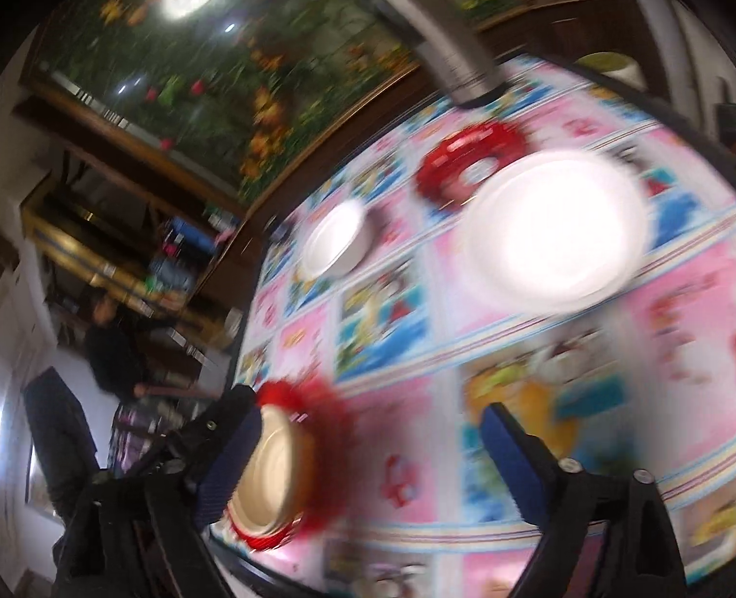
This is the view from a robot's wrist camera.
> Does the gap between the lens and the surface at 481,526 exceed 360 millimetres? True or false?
False.
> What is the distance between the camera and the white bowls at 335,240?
462 millimetres.
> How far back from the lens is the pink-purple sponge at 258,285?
Not in this picture.
